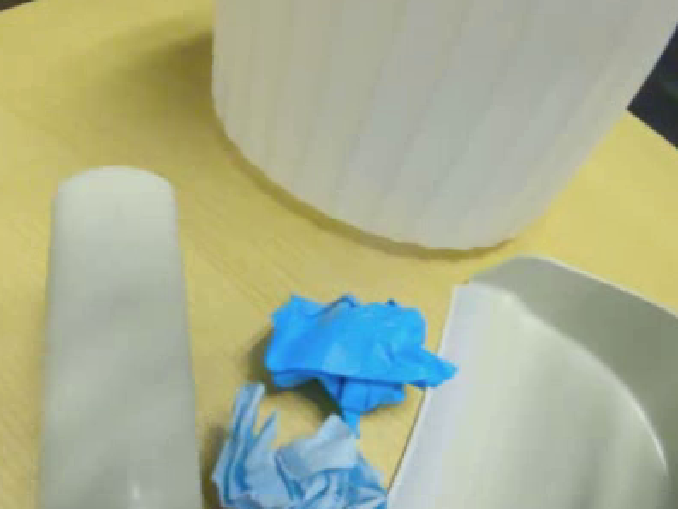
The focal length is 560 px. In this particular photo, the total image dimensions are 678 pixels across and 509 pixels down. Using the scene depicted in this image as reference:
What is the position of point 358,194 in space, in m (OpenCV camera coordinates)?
(0.009, -0.028, 0.233)

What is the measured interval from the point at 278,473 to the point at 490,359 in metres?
0.124

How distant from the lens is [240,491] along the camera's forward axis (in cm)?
14.3

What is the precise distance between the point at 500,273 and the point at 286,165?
115 millimetres

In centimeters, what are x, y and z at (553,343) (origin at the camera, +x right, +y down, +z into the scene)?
(11.1, 4.3, 25.7)

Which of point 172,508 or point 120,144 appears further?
point 120,144

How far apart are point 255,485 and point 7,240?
0.497 ft

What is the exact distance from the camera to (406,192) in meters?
0.226

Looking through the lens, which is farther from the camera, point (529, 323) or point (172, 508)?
point (529, 323)

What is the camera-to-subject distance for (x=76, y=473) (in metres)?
0.089

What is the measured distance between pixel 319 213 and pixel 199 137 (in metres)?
0.078

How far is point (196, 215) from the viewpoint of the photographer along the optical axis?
9.21 inches

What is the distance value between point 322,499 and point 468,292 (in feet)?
0.461

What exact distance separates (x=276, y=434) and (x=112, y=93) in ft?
0.750

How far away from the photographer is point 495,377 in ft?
0.759

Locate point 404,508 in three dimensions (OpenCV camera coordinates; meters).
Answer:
(0.031, 0.098, 0.178)

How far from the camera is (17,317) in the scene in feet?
0.573

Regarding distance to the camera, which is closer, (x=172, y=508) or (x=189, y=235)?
(x=172, y=508)

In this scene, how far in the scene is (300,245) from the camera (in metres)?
0.240

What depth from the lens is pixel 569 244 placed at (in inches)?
12.36

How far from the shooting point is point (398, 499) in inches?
7.05
